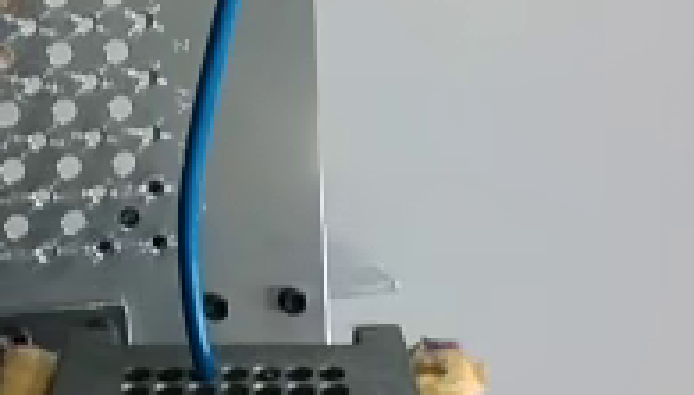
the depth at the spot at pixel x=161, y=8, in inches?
Roughly 15in from the viewpoint.

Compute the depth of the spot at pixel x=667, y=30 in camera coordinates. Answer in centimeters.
Approximately 46cm.

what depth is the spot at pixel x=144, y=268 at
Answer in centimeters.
The spot at pixel x=144, y=268 sits about 38cm away.

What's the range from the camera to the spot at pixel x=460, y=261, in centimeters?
The spot at pixel x=460, y=261 sits about 45cm away.

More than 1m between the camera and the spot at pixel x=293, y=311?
No.

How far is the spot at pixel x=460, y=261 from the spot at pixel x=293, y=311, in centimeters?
approx 9cm

